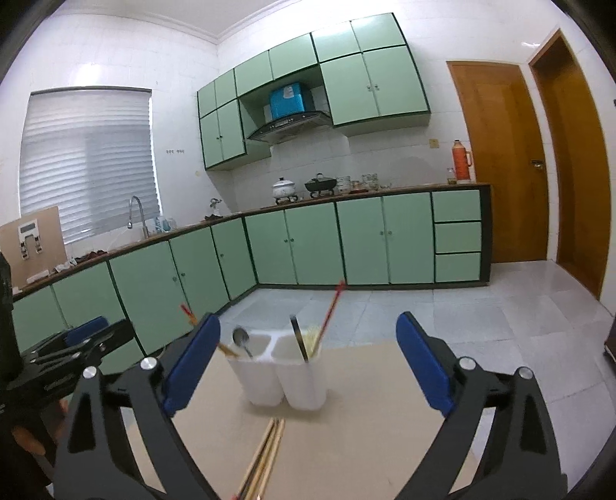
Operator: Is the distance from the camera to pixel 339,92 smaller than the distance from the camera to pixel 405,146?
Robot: Yes.
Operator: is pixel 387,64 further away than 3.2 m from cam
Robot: No.
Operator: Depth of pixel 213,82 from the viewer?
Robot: 1.98 m.
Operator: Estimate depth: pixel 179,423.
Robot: 0.29 m.
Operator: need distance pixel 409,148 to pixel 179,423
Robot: 2.31 m.
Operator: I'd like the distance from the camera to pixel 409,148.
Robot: 1.86 m.
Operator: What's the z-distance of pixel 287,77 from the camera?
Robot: 1.70 m.
